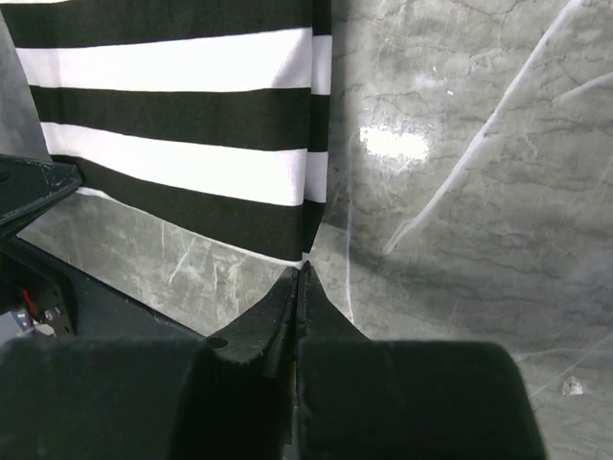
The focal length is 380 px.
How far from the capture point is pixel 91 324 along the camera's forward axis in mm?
326

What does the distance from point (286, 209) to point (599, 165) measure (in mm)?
97

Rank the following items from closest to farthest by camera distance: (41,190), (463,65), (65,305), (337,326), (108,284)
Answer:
(337,326), (463,65), (41,190), (108,284), (65,305)

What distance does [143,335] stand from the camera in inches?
11.25

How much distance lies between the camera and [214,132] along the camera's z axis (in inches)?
5.69

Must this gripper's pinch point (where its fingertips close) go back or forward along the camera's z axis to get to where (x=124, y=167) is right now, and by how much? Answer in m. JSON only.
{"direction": "forward", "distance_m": 0.041}

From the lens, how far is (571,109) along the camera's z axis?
0.343ft

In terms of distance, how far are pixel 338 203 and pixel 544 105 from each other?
7.8 cm

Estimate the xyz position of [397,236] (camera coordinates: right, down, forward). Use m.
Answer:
(0.032, 0.003, 0.147)

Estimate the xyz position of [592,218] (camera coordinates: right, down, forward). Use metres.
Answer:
(0.084, -0.003, 0.112)

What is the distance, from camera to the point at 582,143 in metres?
0.106

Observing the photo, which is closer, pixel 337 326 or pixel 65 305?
pixel 337 326

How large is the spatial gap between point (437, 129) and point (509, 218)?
0.124ft

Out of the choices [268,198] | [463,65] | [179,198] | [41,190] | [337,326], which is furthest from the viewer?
[41,190]

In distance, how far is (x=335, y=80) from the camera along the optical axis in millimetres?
135

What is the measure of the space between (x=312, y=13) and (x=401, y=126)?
0.153 feet

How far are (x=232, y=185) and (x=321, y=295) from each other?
0.063 meters

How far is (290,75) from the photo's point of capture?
12.0 cm

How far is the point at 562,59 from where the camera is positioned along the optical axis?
10.1cm

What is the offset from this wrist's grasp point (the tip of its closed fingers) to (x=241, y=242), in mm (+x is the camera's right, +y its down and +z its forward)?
(-24, -12, 6)

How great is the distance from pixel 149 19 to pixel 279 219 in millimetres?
95

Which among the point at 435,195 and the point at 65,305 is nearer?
the point at 435,195

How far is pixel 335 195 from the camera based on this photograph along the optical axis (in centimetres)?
15.4

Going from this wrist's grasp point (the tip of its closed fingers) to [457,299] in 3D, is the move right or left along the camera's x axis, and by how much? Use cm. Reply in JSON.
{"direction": "right", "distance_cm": 6.1}

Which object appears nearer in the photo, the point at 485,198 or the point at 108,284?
the point at 485,198

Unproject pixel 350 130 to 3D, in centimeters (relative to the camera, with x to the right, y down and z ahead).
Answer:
(1.3, -3.6, 14.0)

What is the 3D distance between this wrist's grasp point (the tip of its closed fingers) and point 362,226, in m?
0.032
